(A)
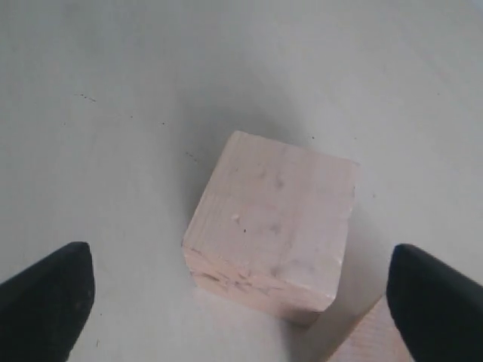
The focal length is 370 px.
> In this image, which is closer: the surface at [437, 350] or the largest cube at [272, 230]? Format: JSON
{"result": "surface at [437, 350]"}
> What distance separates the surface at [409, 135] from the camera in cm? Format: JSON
{"result_cm": 31.5}
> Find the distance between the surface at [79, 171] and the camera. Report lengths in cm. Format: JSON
{"result_cm": 30.0}
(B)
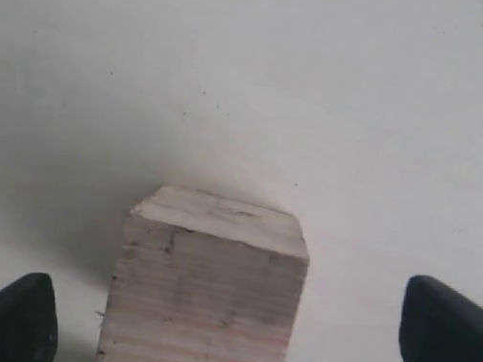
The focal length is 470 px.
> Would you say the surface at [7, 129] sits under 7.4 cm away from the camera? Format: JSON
{"result": false}
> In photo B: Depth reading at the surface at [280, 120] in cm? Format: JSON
{"result_cm": 16.6}
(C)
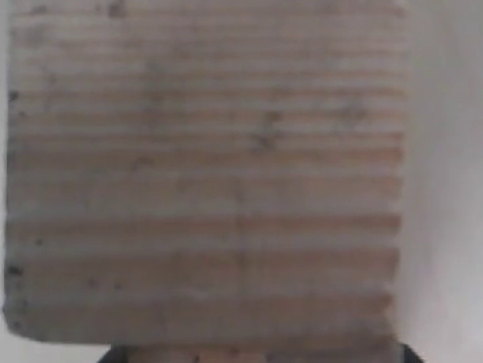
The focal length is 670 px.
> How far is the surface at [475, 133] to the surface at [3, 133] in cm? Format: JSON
{"result_cm": 9.3}
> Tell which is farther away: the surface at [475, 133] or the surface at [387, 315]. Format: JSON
{"result": "surface at [475, 133]"}
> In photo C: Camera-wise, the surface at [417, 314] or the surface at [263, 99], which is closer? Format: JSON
{"result": "surface at [263, 99]"}
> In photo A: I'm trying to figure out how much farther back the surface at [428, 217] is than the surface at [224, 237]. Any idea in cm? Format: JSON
{"result_cm": 9.8}
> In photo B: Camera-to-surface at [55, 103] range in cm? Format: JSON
{"result_cm": 17.0}
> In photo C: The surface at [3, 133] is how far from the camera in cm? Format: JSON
{"result_cm": 13.6}
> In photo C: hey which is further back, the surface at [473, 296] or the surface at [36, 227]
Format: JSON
{"result": "surface at [473, 296]"}
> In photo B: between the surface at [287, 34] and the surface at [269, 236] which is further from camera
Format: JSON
{"result": "surface at [287, 34]"}
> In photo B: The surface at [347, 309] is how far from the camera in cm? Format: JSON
{"result_cm": 17.7}
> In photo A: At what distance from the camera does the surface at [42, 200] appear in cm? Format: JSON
{"result_cm": 28.7}
